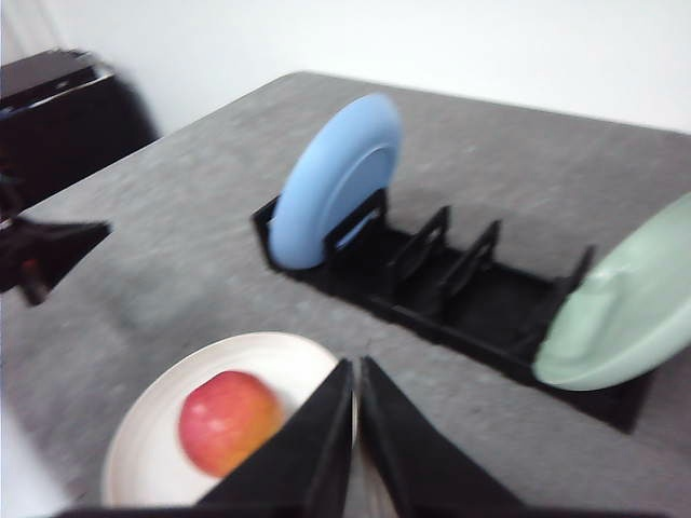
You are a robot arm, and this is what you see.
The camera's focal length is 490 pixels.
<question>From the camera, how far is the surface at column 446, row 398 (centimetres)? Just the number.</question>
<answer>42.0</answer>
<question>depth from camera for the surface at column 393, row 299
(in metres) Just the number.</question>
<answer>0.478</answer>
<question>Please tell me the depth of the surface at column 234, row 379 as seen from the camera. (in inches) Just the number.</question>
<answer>14.4</answer>
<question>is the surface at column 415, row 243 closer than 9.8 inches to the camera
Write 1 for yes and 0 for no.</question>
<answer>0</answer>
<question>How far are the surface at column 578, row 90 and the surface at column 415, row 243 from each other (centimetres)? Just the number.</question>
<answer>44.5</answer>
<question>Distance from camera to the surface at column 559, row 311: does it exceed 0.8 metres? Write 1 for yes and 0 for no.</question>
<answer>0</answer>
